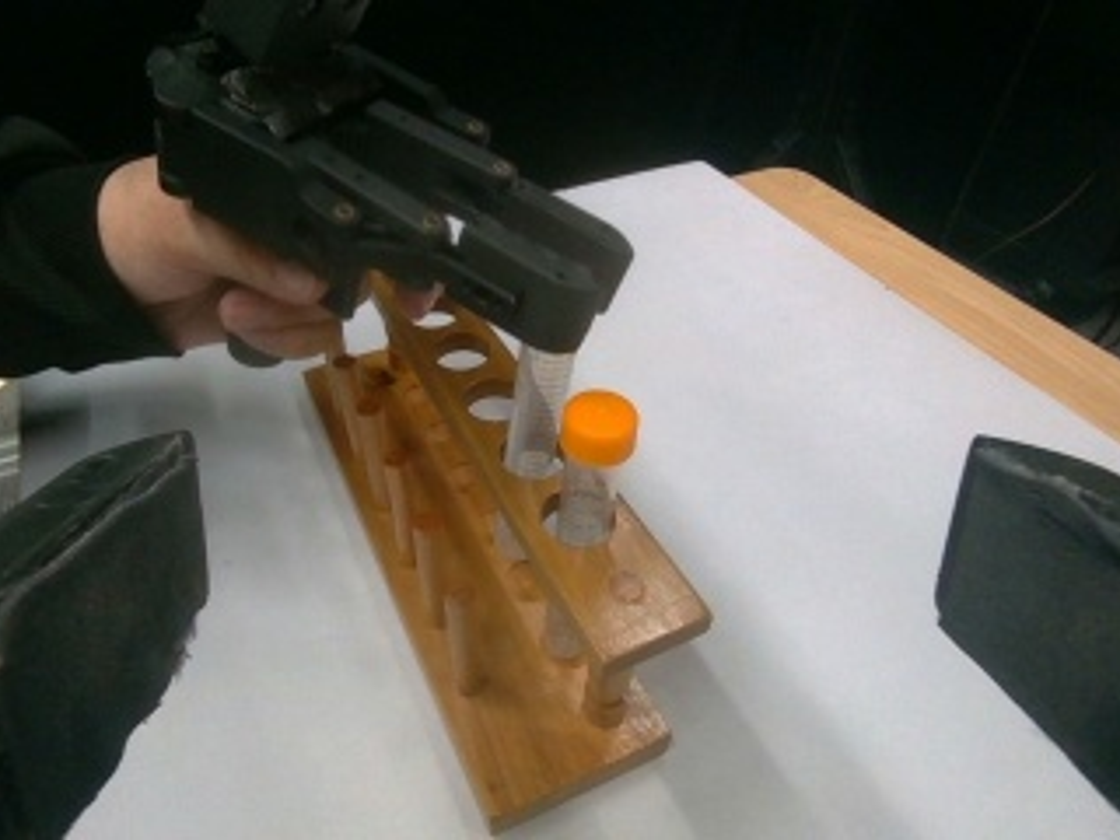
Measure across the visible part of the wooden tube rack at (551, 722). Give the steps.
Real span ~ 17.4 cm
Edge pixels: (434, 326), (620, 772)
Span in the image = sqrt((620 - 434)**2 + (772 - 326)**2) = 483 px
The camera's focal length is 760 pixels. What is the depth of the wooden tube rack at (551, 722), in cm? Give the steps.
Distance = focal length * real span / span in the image = 760 * 17.4 / 483 = 27.4 cm
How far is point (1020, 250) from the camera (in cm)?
137.1
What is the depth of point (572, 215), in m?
0.22
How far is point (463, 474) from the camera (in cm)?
33.8
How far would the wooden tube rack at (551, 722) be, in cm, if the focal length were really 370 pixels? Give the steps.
Distance = focal length * real span / span in the image = 370 * 17.4 / 483 = 13.3 cm
